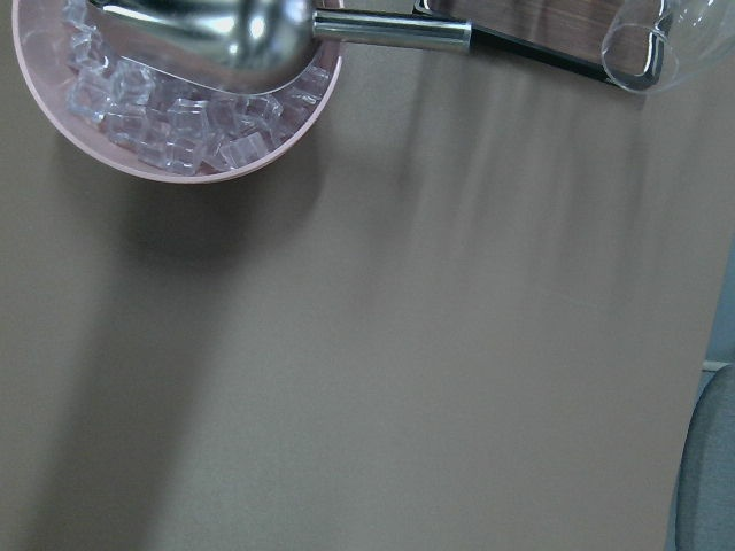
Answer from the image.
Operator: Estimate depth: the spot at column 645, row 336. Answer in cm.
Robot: 44.7 cm
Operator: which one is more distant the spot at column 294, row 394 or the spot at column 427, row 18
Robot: The spot at column 294, row 394
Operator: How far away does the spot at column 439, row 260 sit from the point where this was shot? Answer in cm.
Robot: 43.1 cm
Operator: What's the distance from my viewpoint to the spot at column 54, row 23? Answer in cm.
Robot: 34.1 cm
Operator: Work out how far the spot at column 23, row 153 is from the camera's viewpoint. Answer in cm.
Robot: 40.0 cm
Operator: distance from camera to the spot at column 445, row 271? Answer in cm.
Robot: 43.1 cm
